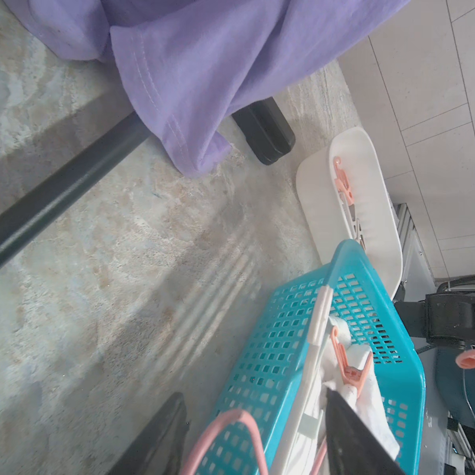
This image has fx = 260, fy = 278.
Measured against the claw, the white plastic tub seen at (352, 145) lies right.
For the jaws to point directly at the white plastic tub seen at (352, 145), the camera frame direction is up.
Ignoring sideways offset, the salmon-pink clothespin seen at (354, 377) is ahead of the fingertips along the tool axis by twelve centimetres.
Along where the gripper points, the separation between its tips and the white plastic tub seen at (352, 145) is thirty-nine centimetres.
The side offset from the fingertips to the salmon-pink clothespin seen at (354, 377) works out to ten centimetres to the right.
